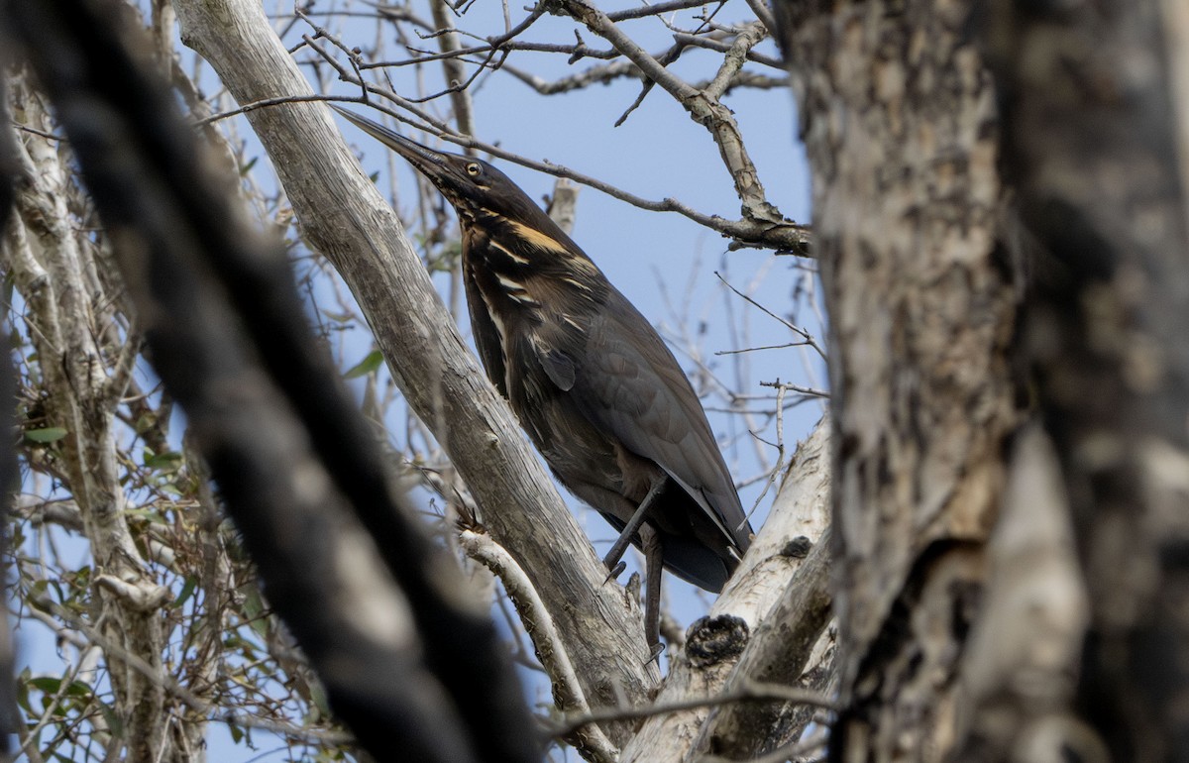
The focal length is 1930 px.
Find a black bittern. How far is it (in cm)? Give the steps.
Pixel: (588, 379)
Endpoints: (335, 107), (720, 588)
Size in the image = √((720 − 335)² + (588 − 107)²) = 616 px
Actual size ≈ 45.0 cm
Distance = focal length × actual size ÷ size in the image = 1930 × 45.0 ÷ 616 = 141.0 cm
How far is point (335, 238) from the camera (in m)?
1.090
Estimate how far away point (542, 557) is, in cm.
110.0
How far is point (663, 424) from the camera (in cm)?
141.3
